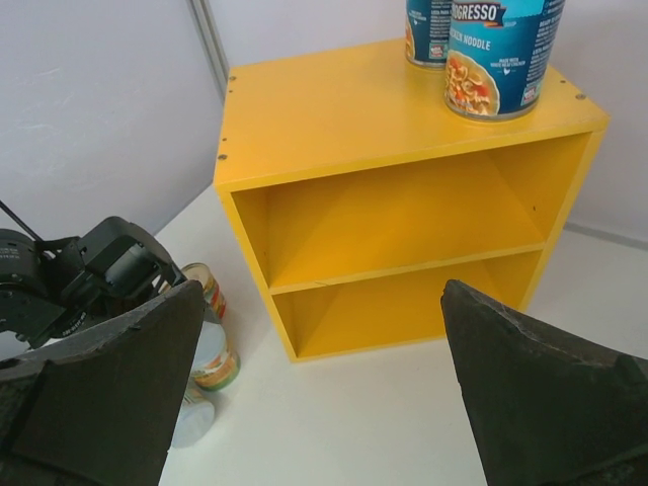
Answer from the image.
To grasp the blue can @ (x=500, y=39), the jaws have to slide right.
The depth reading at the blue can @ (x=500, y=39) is 12 in.
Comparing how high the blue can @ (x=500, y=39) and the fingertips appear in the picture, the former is higher.
